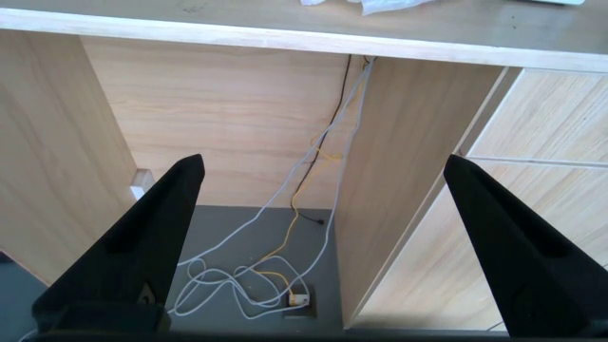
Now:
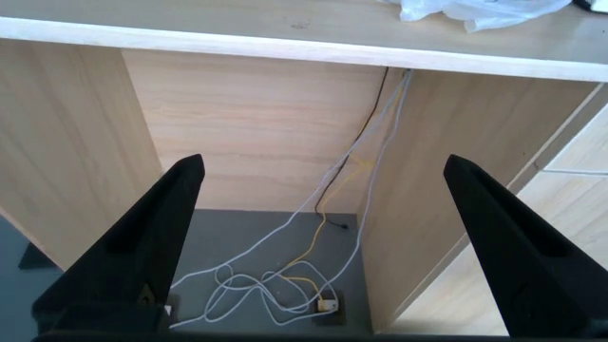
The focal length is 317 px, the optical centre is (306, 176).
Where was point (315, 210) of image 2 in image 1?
[291, 205]
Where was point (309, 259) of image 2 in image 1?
[282, 254]
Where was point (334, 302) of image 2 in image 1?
[306, 296]
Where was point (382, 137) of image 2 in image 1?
[350, 131]
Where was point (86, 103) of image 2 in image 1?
[40, 94]
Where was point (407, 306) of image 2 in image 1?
[367, 299]
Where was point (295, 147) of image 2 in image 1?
[265, 142]
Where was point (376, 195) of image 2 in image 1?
[347, 189]
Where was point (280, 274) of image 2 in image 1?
[253, 268]
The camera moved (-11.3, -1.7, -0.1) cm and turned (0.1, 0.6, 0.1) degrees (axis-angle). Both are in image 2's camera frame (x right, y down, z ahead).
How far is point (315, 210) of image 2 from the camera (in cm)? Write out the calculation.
Same point in image 1: (291, 205)
Lens distortion: small
Without the rotation = (291, 205) rotated by (-0.1, -0.6, -0.1) degrees = (288, 206)
Parallax in x = 288 - 315 = -27 px
Pixels from centre = 288 - 306 = -18 px
Depth = (focal length * move right - pixels from centre * move ahead) / parallax = (317 * (-11.3) - (-18) * (-0.1)) / (-27) = (-3582.1 - 1.8) / (-27) = -3583.9 / (-27) = 132.7 cm
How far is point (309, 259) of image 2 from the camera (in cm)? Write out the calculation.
Same point in image 1: (282, 254)
Lens distortion: small
Without the rotation = (282, 254) rotated by (-0.1, -0.6, -0.1) degrees = (279, 255)
Parallax in x = 279 - 309 = -30 px
Pixels from centre = 279 - 306 = -27 px
Depth = (focal length * move right - pixels from centre * move ahead) / parallax = (317 * (-11.3) - (-27) * (-0.1)) / (-30) = (-3582.1 - 2.7) / (-30) = -3584.8 / (-30) = 119.5 cm
